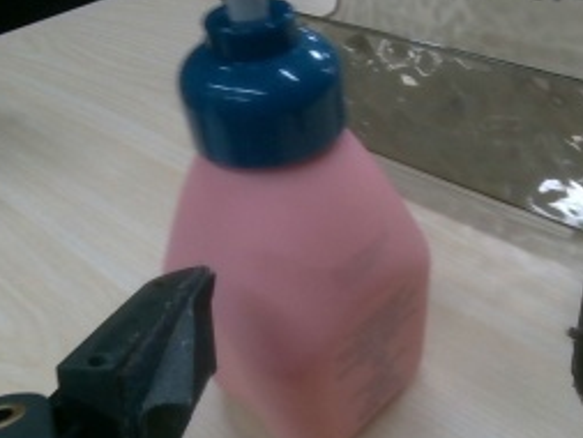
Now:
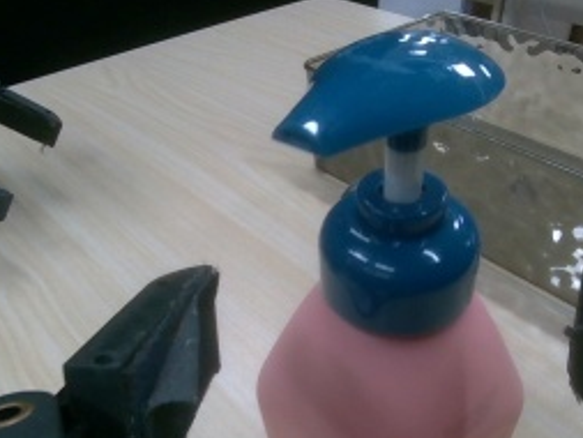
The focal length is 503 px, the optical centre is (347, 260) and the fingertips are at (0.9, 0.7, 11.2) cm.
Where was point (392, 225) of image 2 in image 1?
[243, 44]
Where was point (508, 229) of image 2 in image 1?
[438, 140]
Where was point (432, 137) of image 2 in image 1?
[351, 46]
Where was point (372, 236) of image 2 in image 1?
[228, 63]
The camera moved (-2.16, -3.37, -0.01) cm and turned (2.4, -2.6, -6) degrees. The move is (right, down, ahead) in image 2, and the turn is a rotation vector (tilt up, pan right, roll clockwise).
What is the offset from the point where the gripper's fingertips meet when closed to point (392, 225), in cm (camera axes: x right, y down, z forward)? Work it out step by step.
In image 1: (243, 44)
Lens distortion: small
With the camera's turn undone = (243, 44) rotated by (-2.4, 2.6, 6) degrees = (290, 62)
Disparity in y = 62 - 225 = -163 px
Pixels from centre = 62 - 260 = -198 px
Depth = (focal length * move down - pixels from centre * move ahead) / disparity = (503 * (-3.37) - (-198) * (-0.01)) / (-163) = (-1695.11 - 1.98) / (-163) = -1697.09 / (-163) = 10.4 cm
Right of the camera = (x - centre x) * depth / focal length = (392 - 347) * 10.4 / 503 = 0.9 cm
Down from the camera = (y - centre y) * depth / focal length = (225 - 260) * 10.4 / 503 = -0.7 cm
From the fingertips = (right, down, depth) - fingertips = (0.9, -0.7, 10.4) - (0.9, 0.7, 11.2) = (0.0, -1.4, -0.8) cm
Between the fingers? maybe
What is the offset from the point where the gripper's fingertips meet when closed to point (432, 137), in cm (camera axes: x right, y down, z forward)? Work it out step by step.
In image 1: (351, 46)
Lens distortion: small
With the camera's turn undone = (351, 46) rotated by (-2.4, 2.6, 6) degrees = (395, 73)
Disparity in y = 73 - 137 = -64 px
Pixels from centre = 73 - 260 = -187 px
Depth = (focal length * move down - pixels from centre * move ahead) / disparity = (503 * (-3.37) - (-187) * (-0.01)) / (-64) = (-1695.11 - 1.87) / (-64) = -1696.98 / (-64) = 26.5 cm
Right of the camera = (x - centre x) * depth / focal length = (432 - 347) * 26.5 / 503 = 4.5 cm
Down from the camera = (y - centre y) * depth / focal length = (137 - 260) * 26.5 / 503 = -6.5 cm
From the fingertips = (right, down, depth) - fingertips = (4.5, -6.5, 26.5) - (0.9, 0.7, 11.2) = (3.6, -7.2, 15.3) cm
Between the fingers? no
